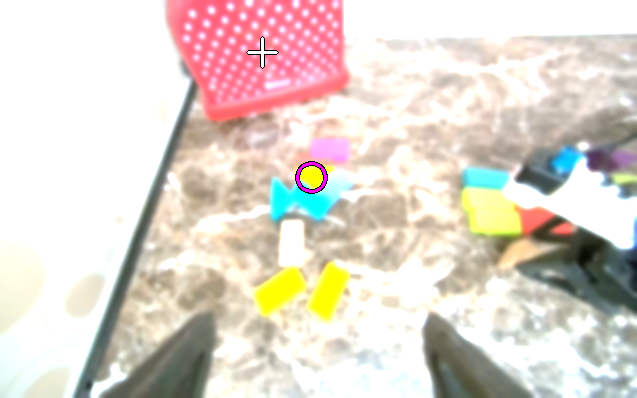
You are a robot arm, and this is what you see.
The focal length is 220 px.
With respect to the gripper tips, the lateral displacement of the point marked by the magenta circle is 6 millimeters left.
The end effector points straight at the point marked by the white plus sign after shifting 80 millimeters left and 122 millimeters up.
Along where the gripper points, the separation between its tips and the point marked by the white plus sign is 328 millimeters.
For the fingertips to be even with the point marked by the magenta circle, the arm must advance 253 millimeters.
